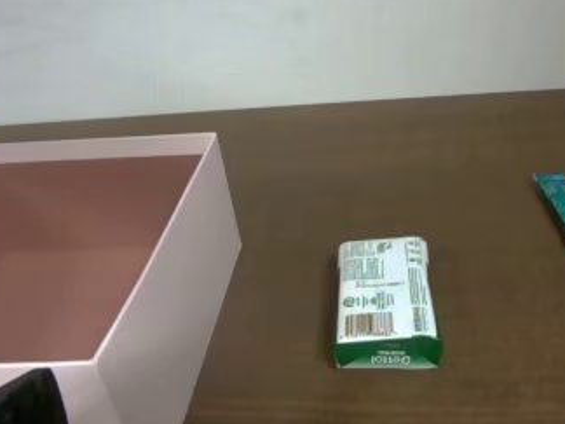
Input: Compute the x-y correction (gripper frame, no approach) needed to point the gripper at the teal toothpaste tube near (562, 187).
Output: Right 16.4 cm, then down 9.8 cm
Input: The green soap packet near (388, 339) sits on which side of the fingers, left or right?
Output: Right
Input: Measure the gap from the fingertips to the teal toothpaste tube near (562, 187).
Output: 36.2 cm
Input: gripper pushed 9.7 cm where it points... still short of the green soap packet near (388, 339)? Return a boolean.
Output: True
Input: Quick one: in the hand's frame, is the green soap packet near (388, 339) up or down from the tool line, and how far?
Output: Down 11.8 cm
